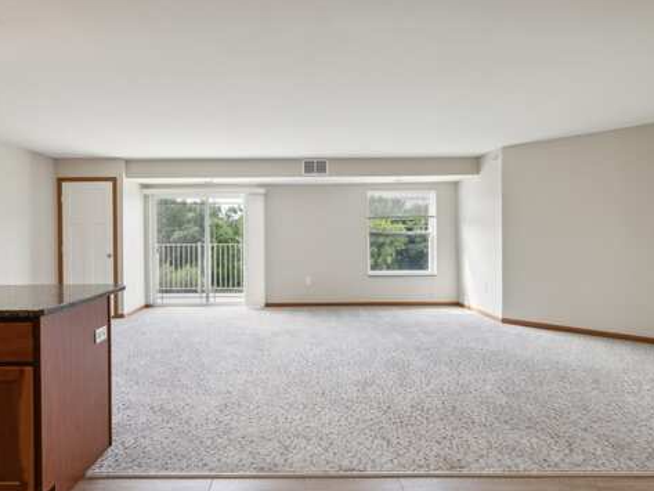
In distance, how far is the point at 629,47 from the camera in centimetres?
280

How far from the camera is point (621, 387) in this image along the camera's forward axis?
11.4 ft

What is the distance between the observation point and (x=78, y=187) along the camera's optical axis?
5.80m

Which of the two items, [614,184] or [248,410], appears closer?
[248,410]

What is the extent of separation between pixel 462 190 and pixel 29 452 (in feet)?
21.4

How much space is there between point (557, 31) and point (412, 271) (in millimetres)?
4967

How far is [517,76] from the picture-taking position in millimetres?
3211

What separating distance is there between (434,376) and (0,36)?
3754 mm

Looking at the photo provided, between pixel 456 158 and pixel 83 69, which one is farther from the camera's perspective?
pixel 456 158

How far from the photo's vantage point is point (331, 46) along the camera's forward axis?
2.58 m

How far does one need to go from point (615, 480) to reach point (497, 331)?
10.7 feet

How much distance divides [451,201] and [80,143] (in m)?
5.45

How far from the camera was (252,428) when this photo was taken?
8.40 ft

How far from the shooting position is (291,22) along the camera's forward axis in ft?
7.48

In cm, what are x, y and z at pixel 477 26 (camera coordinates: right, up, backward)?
(81, 119, -242)

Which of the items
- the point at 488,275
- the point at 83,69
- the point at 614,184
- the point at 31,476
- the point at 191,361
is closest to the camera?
the point at 31,476

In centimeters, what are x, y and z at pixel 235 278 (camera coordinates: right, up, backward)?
(-153, -55, -711)

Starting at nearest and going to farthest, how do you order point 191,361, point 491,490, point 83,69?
point 491,490 → point 83,69 → point 191,361

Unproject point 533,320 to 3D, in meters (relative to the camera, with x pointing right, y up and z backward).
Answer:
(2.51, -0.92, -5.59)

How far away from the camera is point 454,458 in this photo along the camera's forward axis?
2287 mm

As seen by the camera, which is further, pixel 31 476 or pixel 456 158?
pixel 456 158

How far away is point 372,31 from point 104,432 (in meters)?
2.60

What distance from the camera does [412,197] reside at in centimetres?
723
